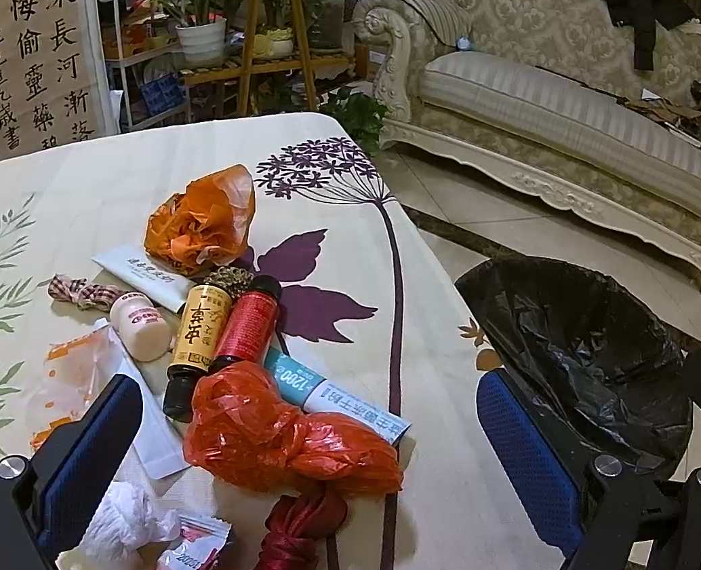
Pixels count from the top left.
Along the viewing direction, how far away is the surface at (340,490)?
The distance from the camera to the surface at (340,490) is 0.141 meters.
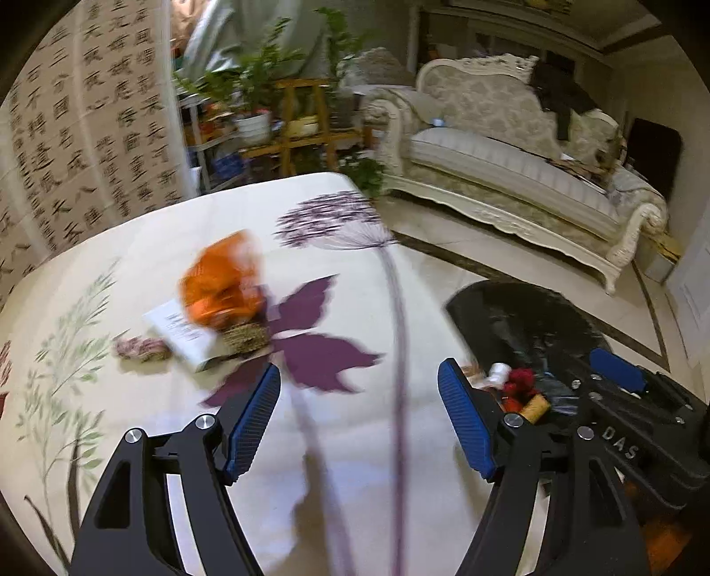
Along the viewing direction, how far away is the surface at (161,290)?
The distance from the camera to the surface at (161,290) is 0.203 meters.
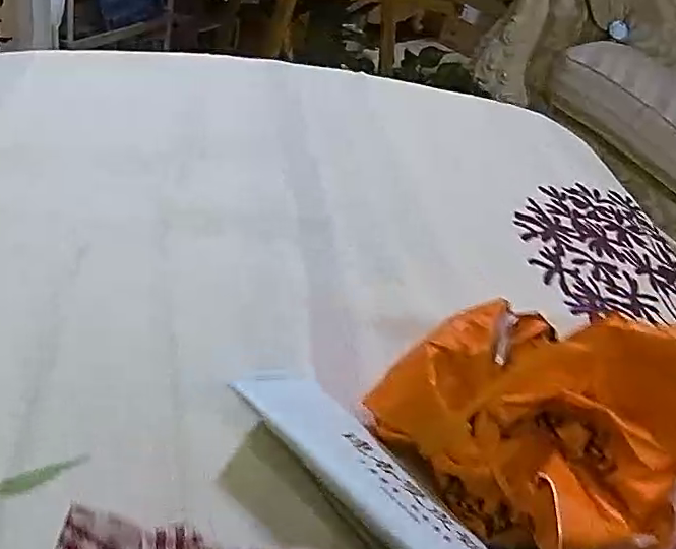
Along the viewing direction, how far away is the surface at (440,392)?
The distance from the camera to the surface at (440,392) is 0.130 meters.
